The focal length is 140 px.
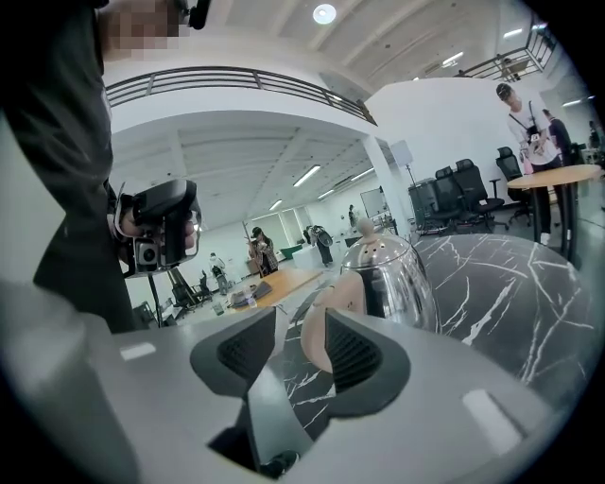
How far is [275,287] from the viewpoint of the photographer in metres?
1.625

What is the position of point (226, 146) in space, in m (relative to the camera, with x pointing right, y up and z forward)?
(-1.184, 1.474, 1.895)

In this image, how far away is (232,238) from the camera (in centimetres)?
560.1

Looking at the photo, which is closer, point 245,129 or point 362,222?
point 362,222

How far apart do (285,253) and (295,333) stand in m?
5.634

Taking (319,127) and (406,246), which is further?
(319,127)

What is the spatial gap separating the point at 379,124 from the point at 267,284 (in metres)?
4.490

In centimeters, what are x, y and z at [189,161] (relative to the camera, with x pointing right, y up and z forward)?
(-177.3, 124.8, 176.9)

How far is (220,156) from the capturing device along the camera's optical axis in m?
2.044

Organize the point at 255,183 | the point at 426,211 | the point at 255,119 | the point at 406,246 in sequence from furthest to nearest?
the point at 255,183 → the point at 426,211 → the point at 255,119 → the point at 406,246

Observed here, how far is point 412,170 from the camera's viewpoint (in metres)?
2.721

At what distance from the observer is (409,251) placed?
0.499 feet

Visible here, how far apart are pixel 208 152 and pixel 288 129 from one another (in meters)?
1.358

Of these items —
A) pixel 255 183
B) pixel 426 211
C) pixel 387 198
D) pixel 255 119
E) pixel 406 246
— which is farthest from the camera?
pixel 255 183

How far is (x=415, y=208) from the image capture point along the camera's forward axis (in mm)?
2317

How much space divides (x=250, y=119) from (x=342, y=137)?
2.278 m

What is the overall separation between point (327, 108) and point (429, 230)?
9.322ft

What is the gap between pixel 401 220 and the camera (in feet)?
8.199

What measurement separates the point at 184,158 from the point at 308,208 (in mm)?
4776

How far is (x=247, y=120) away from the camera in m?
1.339

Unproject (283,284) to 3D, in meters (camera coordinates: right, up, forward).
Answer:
(-0.213, -0.537, 1.667)

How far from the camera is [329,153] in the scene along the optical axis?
11.181 ft
